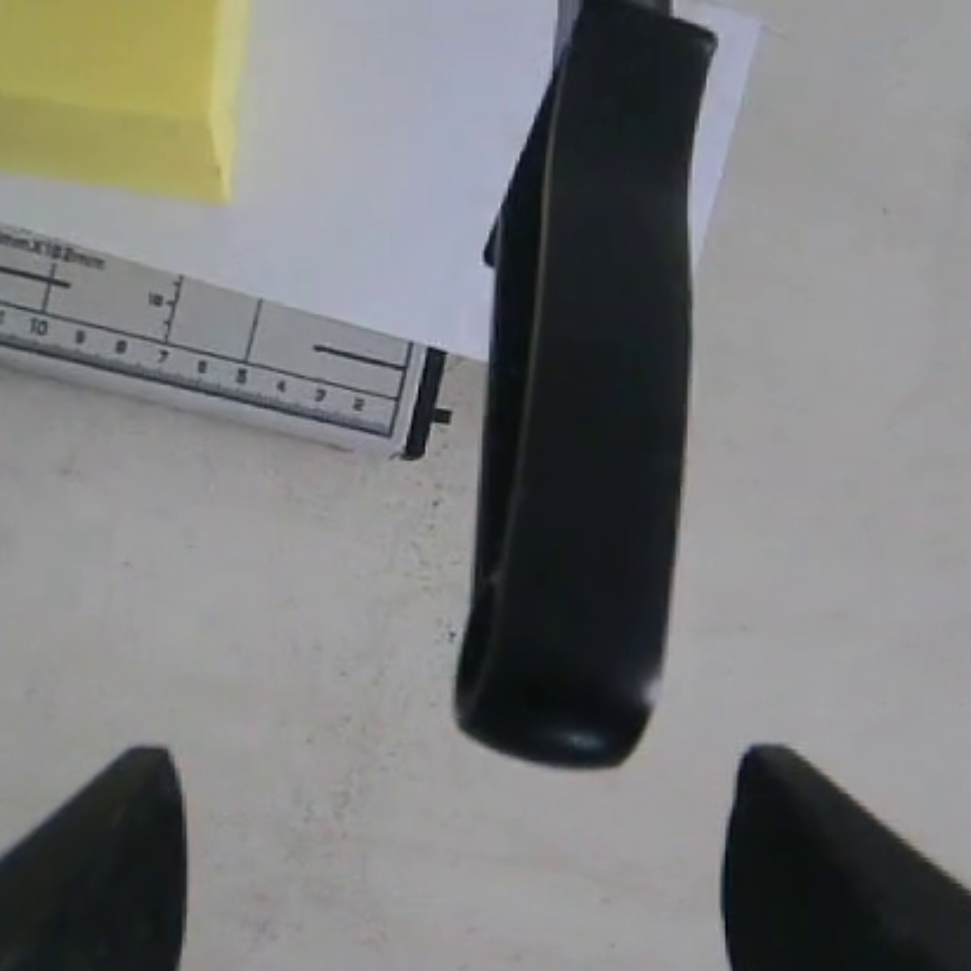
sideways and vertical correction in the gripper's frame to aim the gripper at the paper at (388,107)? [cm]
left: 1.7cm; up: 6.6cm
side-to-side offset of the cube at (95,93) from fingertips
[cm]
left: 7.1cm
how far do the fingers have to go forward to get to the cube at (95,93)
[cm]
~14.4cm
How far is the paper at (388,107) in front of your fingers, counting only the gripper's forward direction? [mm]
~213mm
